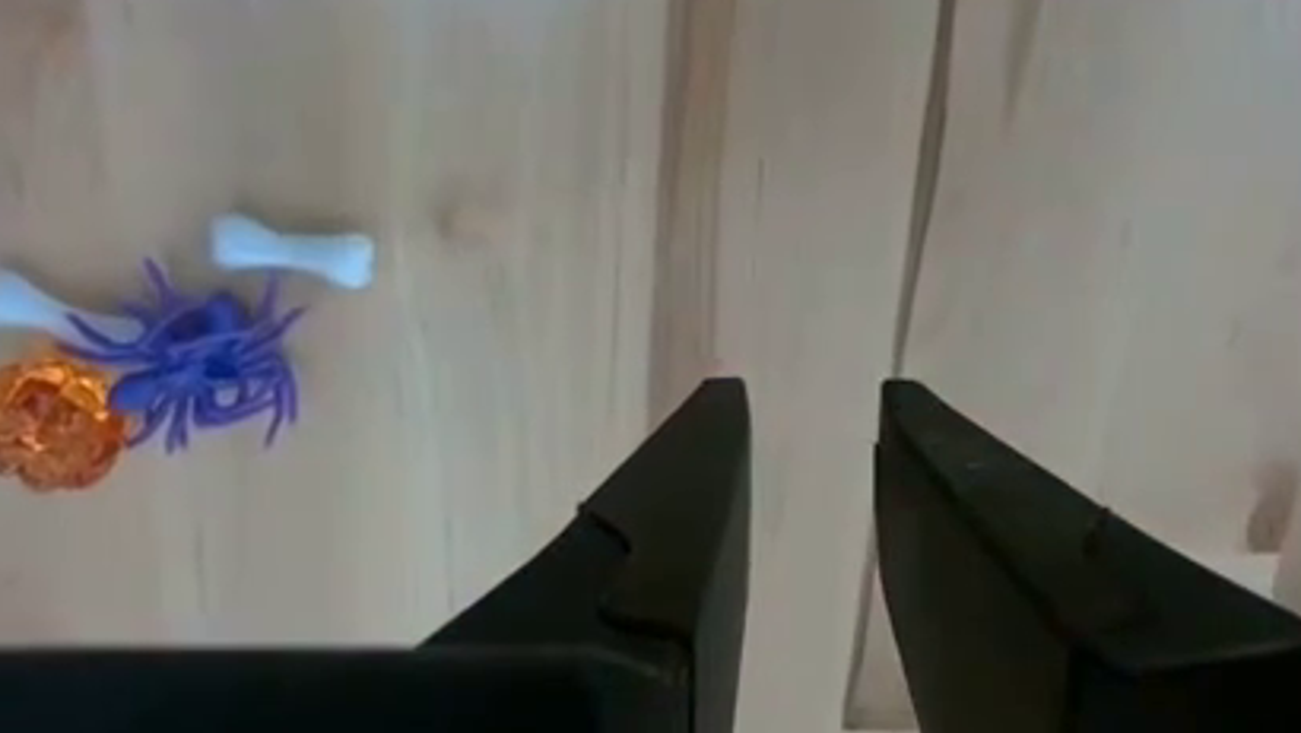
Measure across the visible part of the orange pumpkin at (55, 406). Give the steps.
True size ~ 2.2 cm
Opposite edges: (24, 483), (75, 360)
Size in the image = sqrt((75 - 24)**2 + (483 - 360)**2) = 133 px
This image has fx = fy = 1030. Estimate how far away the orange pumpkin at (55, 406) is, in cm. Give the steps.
Depth = focal length * true size / size in the image = 1030 * 2.2 / 133 = 17.0 cm
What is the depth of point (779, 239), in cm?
17.6
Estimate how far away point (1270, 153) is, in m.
0.18
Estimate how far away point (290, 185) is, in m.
0.16
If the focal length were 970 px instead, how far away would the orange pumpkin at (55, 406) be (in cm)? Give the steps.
Depth = focal length * true size / size in the image = 970 * 2.2 / 133 = 16.0 cm
